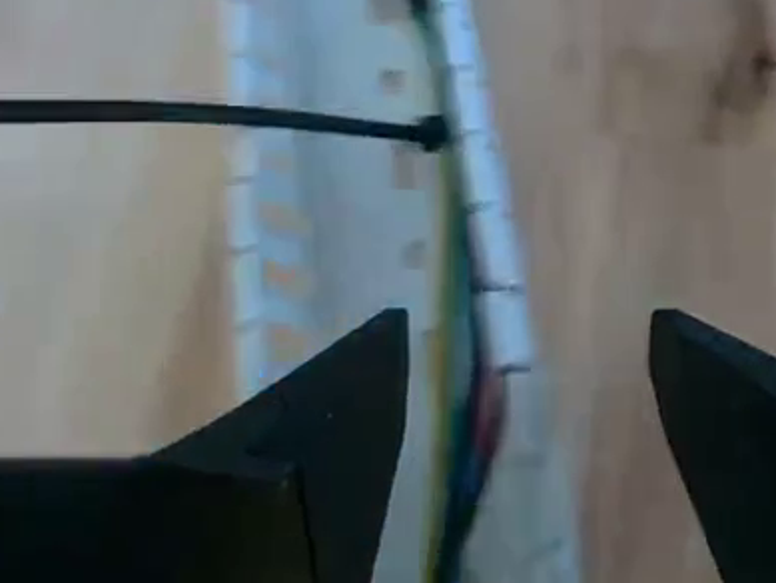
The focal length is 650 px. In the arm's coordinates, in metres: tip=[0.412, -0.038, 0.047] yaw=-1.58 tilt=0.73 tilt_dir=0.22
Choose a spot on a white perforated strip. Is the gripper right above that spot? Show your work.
White perforated strip: pixel (312, 166)
Going straight down, the gripper lands at: (537, 377)
Gap right in the image ≈ -0.049 m
Gap up in the image ≈ 0.047 m
Image right, in the arm's axes = (cos(yaw), sin(yaw)) = (cos(-1.58), sin(-1.58)) = (-0.009, -1.000)
Image up, in the arm's axes = (-sin(yaw), cos(yaw)) = (1.000, -0.009)
Move = gap right × image right + gap up × image up = -0.049 × (-0.009, -1.000) + 0.047 × (1.000, -0.009) = (0.047, 0.049) m
Goal = tip + move = (0.412, -0.038) + (0.047, 0.049) = (0.459, 0.011) m
Length of the move = √(0.047² + 0.049²) = 0.068 m
Lined up (within 0.02 m)? 0.068 ≥ 0.02, so no
